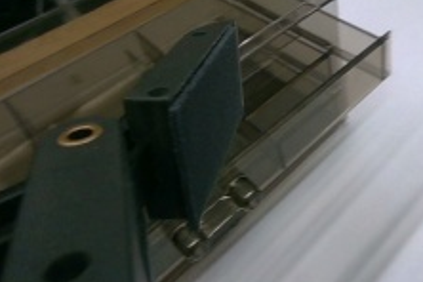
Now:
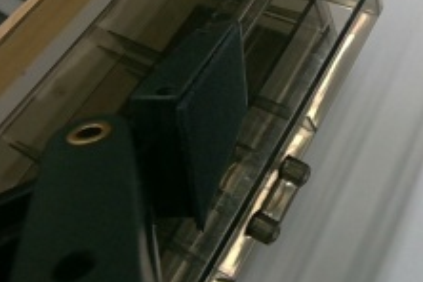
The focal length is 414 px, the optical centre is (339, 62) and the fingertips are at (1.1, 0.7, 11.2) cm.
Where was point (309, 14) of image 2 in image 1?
[318, 67]
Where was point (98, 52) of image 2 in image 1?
[123, 57]
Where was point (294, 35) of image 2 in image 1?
[292, 83]
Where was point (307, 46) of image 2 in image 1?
[301, 97]
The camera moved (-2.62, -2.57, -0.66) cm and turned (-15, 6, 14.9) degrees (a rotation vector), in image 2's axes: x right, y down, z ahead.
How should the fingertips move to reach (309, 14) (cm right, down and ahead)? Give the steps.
Match in image 1: (318, 67)
Lens distortion: small
Without the rotation = (318, 67) rotated by (15, -6, -14.9) degrees = (261, -32)
Parallax in x = 261 - 309 = -48 px
Pixels from centre = 261 - 339 = -78 px
Depth = (focal length × move right - pixels from centre × move ahead) / parallax = (414 × (-2.62) - (-78) × (-0.66)) / (-48) = (-1084.68 - 51.48) / (-48) = -1136.16 / (-48) = 23.7 cm
Right of the camera = (x - centre x) × depth / focal length = (309 - 339) × 23.7 / 414 = -1.7 cm
Down from the camera = (y - centre y) × depth / focal length = (14 - 62) × 23.7 / 414 = -2.7 cm
From the fingertips = (right, down, depth) - fingertips = (-1.7, -2.7, 23.7) - (1.1, 0.7, 11.2) = (-2.8, -3.4, 12.5) cm
Between the fingers? no
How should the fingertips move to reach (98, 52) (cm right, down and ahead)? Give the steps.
Match in image 1: (123, 57)
Lens distortion: small
Without the rotation = (123, 57) rotated by (15, -6, -14.9) degrees = (51, 11)
Parallax in x = 51 - 98 = -47 px
Pixels from centre = 51 - 339 = -288 px
Depth = (focal length × move right - pixels from centre × move ahead) / parallax = (414 × (-2.62) - (-288) × (-0.66)) / (-47) = (-1084.68 - 190.08) / (-47) = -1274.76 / (-47) = 27.1 cm
Right of the camera ≈ -16.0 cm
Down from the camera ≈ -0.6 cm
From the fingertips = (right, down, depth) - fingertips = (-16.0, -0.6, 27.1) - (1.1, 0.7, 11.2) = (-17.1, -1.3, 15.9) cm
Between the fingers? no
